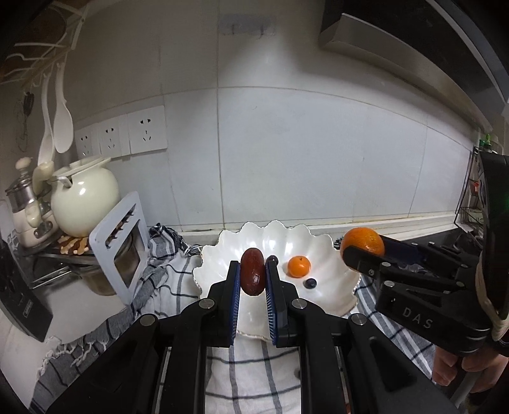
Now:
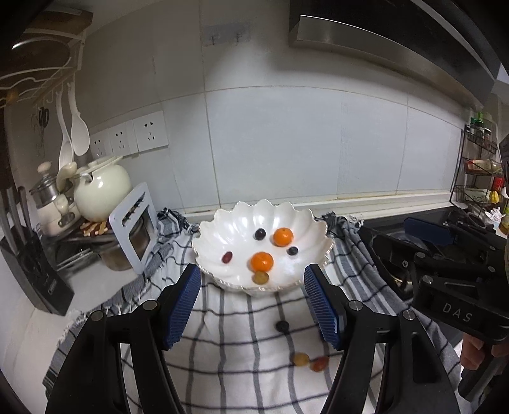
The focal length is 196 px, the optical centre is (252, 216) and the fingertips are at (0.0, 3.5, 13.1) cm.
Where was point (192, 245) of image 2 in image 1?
[191, 271]
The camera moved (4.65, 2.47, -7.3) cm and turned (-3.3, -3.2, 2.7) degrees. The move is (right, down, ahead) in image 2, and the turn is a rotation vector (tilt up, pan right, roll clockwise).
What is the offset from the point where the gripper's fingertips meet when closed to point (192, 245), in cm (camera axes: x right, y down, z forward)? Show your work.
Match in image 1: (191, 271)
Lens distortion: too large to triangulate
Depth by eye ≈ 37.2 cm
Right of the camera ≈ -11.7 cm
Down from the camera ≈ 5.7 cm
Offset = (right, down, depth) - fingertips = (-11.7, 5.7, 37.2) - (0.0, 3.5, 13.1) = (-11.7, 2.2, 24.1) cm
Would the fingertips close on that exact spot? no
